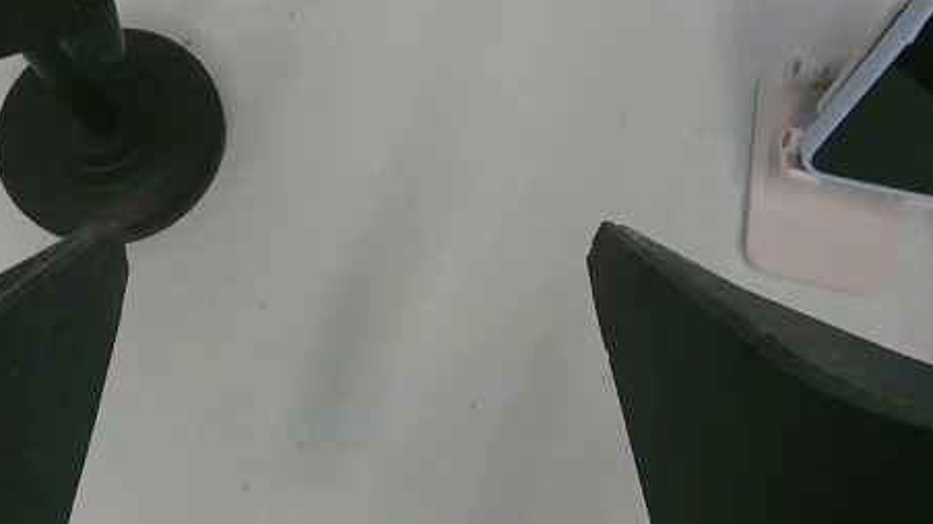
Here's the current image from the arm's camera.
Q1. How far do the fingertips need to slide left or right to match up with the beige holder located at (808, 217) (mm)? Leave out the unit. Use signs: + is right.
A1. +218

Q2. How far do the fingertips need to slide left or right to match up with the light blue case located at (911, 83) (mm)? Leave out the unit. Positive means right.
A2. +213

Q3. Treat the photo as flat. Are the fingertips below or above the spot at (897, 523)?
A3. above

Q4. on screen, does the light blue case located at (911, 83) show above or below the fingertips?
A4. above

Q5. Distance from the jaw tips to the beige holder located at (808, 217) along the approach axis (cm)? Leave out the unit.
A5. 13.9

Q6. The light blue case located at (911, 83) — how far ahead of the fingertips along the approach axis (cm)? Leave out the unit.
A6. 13.3

